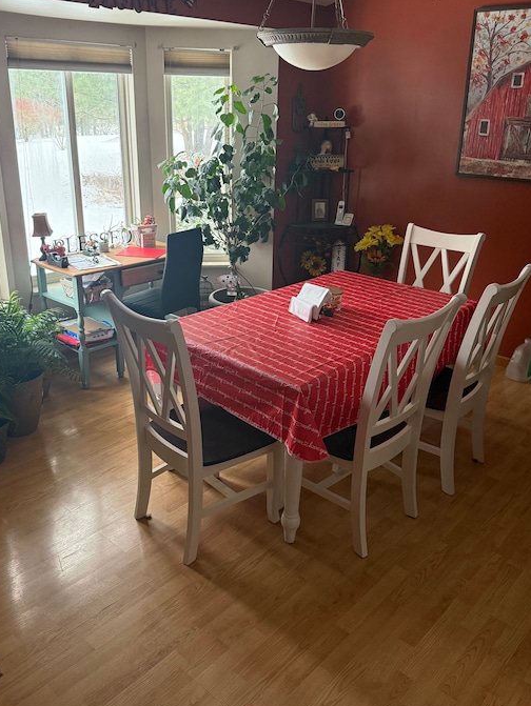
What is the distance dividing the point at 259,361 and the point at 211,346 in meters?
0.24

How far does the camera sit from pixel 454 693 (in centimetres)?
195

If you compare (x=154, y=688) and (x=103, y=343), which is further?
(x=103, y=343)

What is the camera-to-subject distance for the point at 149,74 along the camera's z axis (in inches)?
177

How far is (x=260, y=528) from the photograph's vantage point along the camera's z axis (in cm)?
264

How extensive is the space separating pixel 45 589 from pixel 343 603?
1.09 m

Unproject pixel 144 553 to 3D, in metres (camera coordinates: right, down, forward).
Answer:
(-0.48, 0.80, 2.48)

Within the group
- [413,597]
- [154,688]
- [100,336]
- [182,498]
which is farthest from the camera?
[100,336]

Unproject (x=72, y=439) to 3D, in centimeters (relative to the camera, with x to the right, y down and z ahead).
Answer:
(-103, 46, 331)

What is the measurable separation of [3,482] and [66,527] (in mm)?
512

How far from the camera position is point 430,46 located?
4094 millimetres

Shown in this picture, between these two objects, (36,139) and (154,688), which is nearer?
(154,688)

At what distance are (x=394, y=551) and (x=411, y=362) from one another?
0.77 meters

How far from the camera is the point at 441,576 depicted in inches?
94.7

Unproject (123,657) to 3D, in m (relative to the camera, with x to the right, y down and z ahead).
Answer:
(-0.46, 0.98, 2.04)

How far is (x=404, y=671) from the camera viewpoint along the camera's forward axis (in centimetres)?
202

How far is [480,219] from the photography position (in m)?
4.15

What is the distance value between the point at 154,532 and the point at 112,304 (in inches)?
39.8

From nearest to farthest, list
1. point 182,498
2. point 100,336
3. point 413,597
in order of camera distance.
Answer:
1. point 413,597
2. point 182,498
3. point 100,336

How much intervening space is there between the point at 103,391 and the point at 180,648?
81.3 inches

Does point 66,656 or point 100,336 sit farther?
point 100,336

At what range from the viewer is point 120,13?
3615mm

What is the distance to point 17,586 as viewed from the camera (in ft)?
7.56
